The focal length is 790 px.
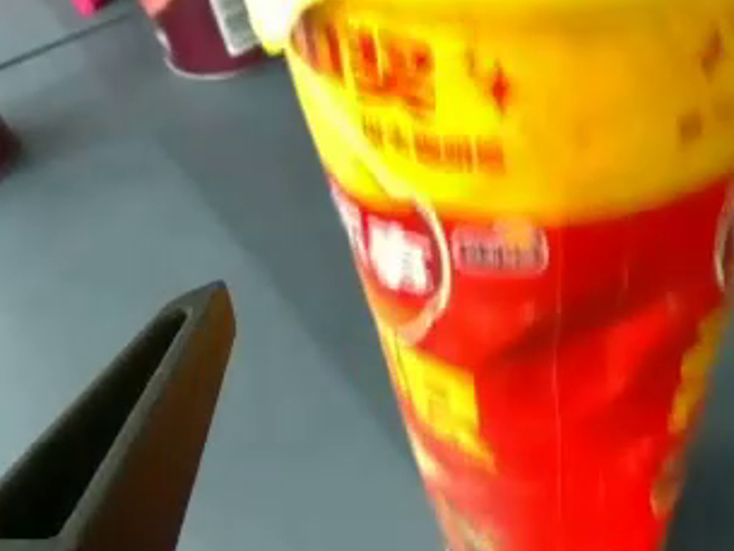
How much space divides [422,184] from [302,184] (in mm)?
270

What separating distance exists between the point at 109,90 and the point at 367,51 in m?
0.38

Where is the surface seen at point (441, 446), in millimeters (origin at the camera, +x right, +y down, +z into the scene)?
(14, 32, 145)

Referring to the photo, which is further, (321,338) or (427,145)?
(321,338)

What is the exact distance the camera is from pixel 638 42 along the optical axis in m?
0.07

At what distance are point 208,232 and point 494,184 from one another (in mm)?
271

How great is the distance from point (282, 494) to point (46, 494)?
0.579 feet

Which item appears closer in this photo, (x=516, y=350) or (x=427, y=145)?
(x=427, y=145)

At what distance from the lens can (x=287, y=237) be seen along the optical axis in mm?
338

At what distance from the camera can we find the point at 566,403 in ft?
0.40

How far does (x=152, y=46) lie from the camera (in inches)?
18.04

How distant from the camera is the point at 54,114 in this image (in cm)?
42.6

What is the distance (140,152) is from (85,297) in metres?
0.09

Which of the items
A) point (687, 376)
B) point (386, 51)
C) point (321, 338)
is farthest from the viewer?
point (321, 338)

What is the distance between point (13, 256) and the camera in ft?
1.17

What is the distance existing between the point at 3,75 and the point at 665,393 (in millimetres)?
428

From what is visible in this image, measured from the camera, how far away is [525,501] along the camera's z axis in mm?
146

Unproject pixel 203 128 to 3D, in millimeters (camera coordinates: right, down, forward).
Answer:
(-75, -69, 398)

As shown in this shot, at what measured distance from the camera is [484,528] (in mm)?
163

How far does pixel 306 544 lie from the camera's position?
245 millimetres

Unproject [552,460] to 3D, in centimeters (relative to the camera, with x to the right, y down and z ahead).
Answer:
(3.3, 3.2, 13.4)

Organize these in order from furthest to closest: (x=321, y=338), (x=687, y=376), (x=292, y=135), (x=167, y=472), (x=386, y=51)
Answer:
(x=292, y=135)
(x=321, y=338)
(x=687, y=376)
(x=167, y=472)
(x=386, y=51)

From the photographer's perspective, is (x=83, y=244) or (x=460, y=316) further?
(x=83, y=244)
